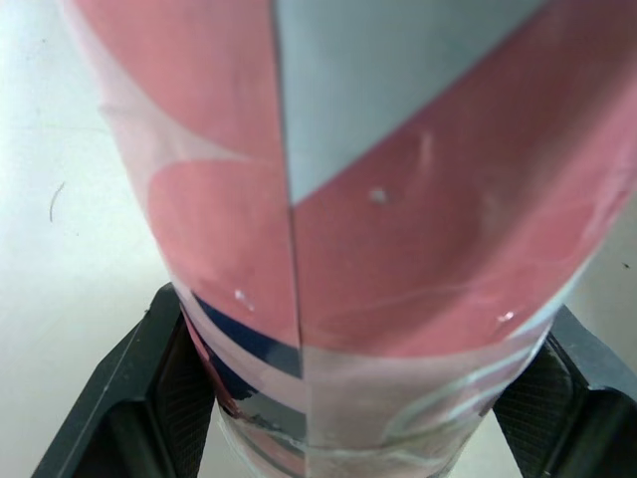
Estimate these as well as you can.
From the spot at (x=177, y=362), how far is the spot at (x=555, y=98)? (Unit: millimetres)

The distance separating the spot at (x=177, y=362) and the spot at (x=555, y=98) is roughly 77 millimetres.

Depth reading at the spot at (x=48, y=81)? (Unit: millimetres)

The camera's distance to the spot at (x=48, y=81) comes out to 142 millimetres.

What's nearer the camera in this picture, the spot at (x=93, y=205) or the spot at (x=583, y=136)?

Between the spot at (x=93, y=205) and the spot at (x=583, y=136), the one that comes first in depth is the spot at (x=583, y=136).

From where the camera stands, is the spot at (x=94, y=223) or the spot at (x=555, y=98) closer?

Measured from the camera, the closer of the spot at (x=94, y=223) and the spot at (x=555, y=98) is the spot at (x=555, y=98).

